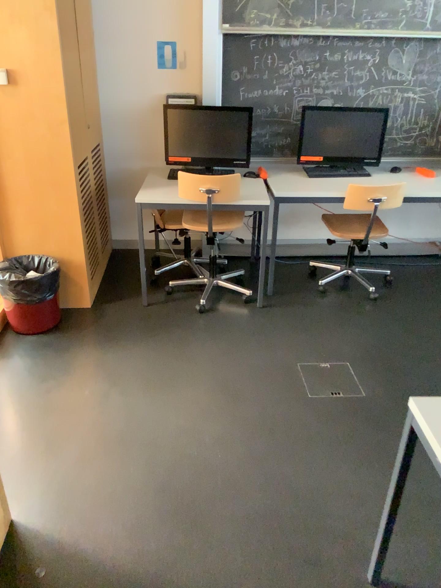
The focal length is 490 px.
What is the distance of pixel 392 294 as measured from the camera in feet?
11.4

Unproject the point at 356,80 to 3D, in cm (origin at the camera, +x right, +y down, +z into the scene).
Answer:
(98, -149, 351)

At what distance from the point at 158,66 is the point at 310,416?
2.66 metres

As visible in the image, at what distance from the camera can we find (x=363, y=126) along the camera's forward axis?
3367 mm

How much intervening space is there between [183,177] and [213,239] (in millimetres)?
1197

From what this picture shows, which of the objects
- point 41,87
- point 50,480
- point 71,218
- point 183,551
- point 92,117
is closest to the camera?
point 183,551

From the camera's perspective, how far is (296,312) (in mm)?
3191

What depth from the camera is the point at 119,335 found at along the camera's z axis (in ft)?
9.43

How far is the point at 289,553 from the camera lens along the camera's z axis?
1.65 m

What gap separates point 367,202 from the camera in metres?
3.13

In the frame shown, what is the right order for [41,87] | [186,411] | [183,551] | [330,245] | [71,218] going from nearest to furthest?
[183,551], [186,411], [41,87], [71,218], [330,245]

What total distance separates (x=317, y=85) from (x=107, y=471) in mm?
2921

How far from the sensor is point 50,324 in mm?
2883

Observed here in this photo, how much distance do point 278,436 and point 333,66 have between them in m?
2.63

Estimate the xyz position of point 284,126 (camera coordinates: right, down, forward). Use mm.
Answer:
(480, -1188, 3590)

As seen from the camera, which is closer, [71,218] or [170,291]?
[71,218]

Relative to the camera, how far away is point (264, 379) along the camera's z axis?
99.6 inches

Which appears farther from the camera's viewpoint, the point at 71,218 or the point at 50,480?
the point at 71,218

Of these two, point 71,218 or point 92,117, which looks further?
point 92,117

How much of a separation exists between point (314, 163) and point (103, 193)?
1529 millimetres

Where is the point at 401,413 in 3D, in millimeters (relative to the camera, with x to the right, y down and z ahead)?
(856, 591, 2287)

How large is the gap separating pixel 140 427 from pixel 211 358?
0.64m

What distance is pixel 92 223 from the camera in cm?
325
